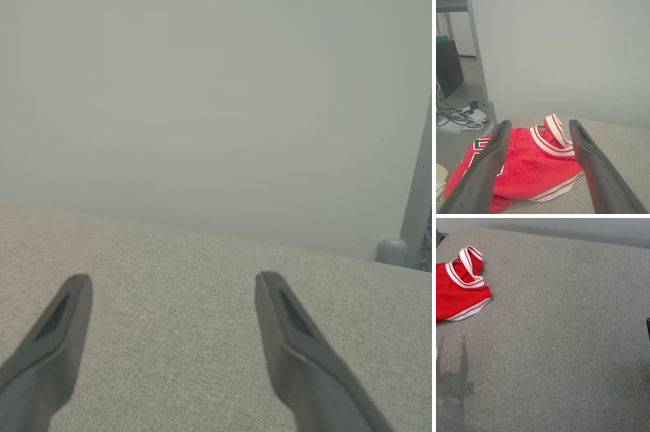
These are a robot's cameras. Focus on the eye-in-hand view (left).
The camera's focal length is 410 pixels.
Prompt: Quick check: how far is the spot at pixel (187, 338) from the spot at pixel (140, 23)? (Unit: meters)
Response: Best guess: 0.517 meters.

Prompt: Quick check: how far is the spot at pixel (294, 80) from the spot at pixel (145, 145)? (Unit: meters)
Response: Best guess: 0.268 meters.

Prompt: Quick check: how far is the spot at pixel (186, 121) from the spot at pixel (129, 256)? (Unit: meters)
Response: Best guess: 0.342 meters.

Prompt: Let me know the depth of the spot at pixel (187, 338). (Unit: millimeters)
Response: 277 millimeters, roughly.

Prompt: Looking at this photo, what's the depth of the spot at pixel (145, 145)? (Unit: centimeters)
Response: 71.2 centimeters.

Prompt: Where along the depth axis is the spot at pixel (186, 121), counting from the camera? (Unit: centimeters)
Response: 66.7 centimeters or so.

